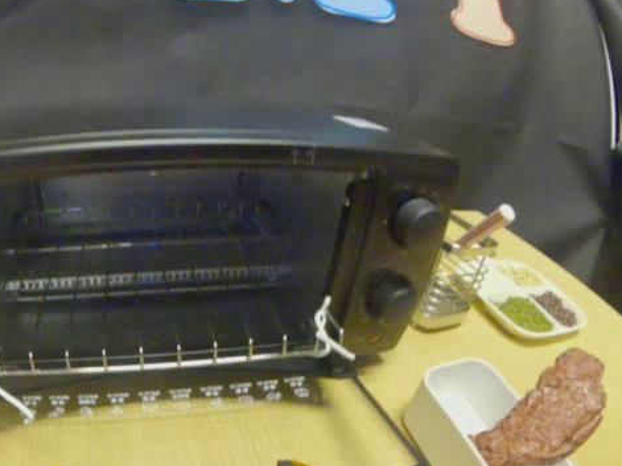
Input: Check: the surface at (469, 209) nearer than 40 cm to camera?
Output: no
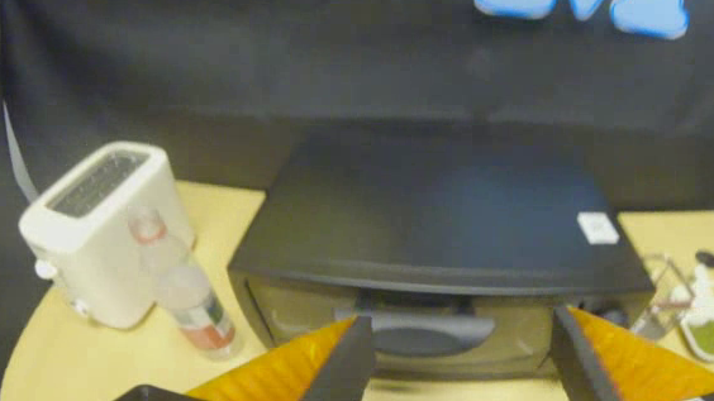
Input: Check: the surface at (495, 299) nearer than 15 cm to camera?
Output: no
